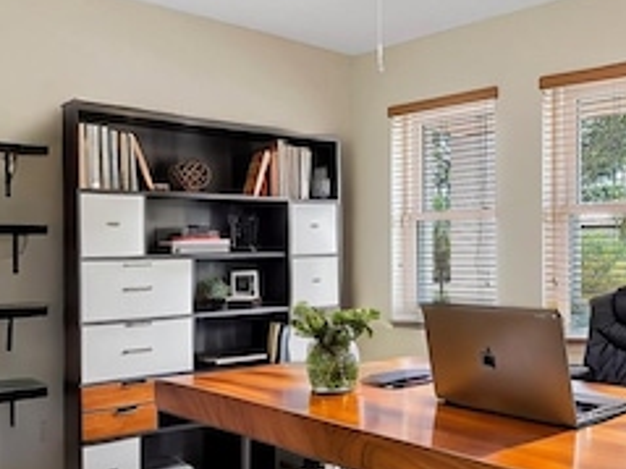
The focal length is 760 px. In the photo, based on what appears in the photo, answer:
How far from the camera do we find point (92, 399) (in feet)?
12.3

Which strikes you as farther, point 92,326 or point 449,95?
point 449,95

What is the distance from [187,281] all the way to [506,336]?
2.51m

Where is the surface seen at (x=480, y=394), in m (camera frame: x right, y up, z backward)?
(0.44, -0.42, -1.94)

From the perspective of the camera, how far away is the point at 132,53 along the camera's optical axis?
4.26m

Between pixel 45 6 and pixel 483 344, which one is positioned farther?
pixel 45 6

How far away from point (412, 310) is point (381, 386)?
249 cm

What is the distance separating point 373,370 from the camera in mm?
2674

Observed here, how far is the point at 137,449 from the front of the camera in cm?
382

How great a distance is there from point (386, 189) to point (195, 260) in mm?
1380

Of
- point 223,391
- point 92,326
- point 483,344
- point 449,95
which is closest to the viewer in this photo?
point 483,344

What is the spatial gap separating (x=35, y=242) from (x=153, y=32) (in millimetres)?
1289

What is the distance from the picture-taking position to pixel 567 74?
3.83 m

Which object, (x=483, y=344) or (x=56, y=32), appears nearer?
(x=483, y=344)

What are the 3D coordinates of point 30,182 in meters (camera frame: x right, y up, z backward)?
(-1.32, 0.25, -3.93)

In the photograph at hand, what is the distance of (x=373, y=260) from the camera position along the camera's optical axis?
4.99 metres

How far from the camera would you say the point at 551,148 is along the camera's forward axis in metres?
3.97

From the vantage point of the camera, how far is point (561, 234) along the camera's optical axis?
12.9 ft

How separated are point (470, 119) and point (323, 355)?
8.38 ft

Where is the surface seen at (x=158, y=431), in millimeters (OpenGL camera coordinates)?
(-743, -986, -3950)

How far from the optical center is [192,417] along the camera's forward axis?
248cm

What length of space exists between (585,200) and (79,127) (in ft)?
8.21

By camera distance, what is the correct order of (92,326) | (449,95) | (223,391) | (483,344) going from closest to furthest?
(483,344) → (223,391) → (92,326) → (449,95)
